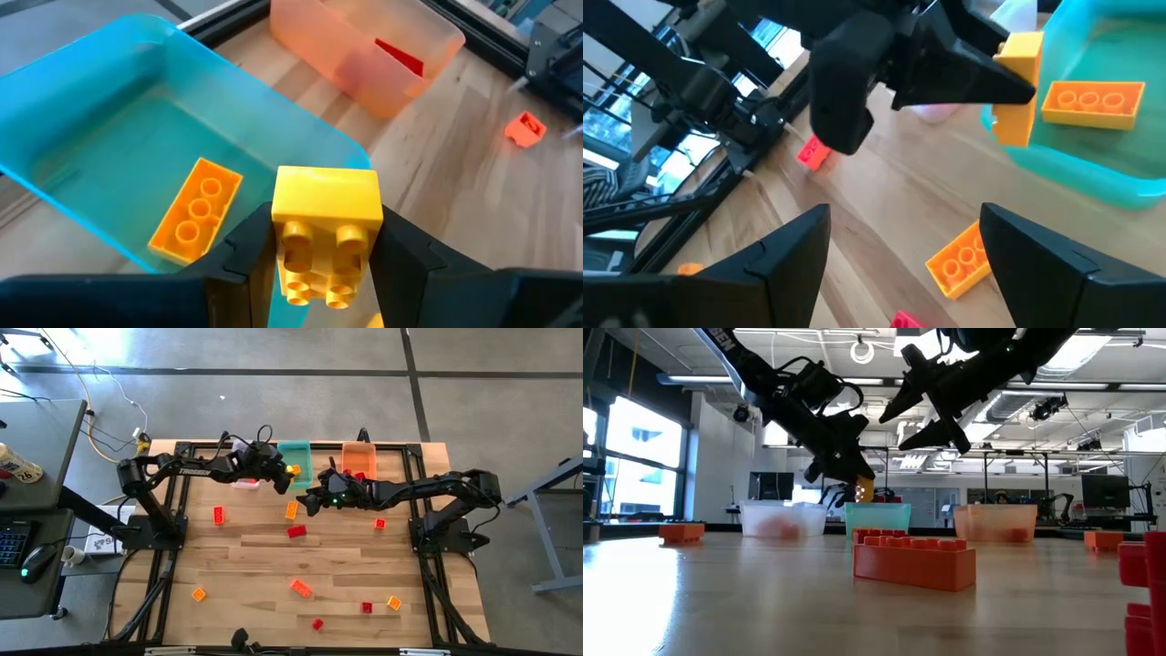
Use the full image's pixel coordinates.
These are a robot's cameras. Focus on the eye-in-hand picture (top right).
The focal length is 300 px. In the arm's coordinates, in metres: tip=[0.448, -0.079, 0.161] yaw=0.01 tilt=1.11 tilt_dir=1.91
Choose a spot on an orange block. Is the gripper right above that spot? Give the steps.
Orange block: at (961, 262)
Going straight down, the gripper lands at: (1016, 304)
Error right in the image ≈ -0.029 m
Error up in the image ≈ 0.029 m
Image right, in the arm's axes = (cos(yaw), sin(yaw)) = (cos(0.01), sin(0.01)) = (1.000, 0.010)
Image up, in the arm's axes = (-sin(yaw), cos(yaw)) = (-0.010, 1.000)
Move = error right × image right + error up × image up = -0.029 × (1.000, 0.010) + 0.029 × (-0.010, 1.000) = (-0.029, 0.029) m
Target = tip + move = (0.448, -0.079) + (-0.029, 0.029) = (0.419, -0.050) m
Distance to move = √((-0.029)² + 0.029²) = 0.041 m
Lined up (within 0.02 m)? 0.041 ≥ 0.02, so no
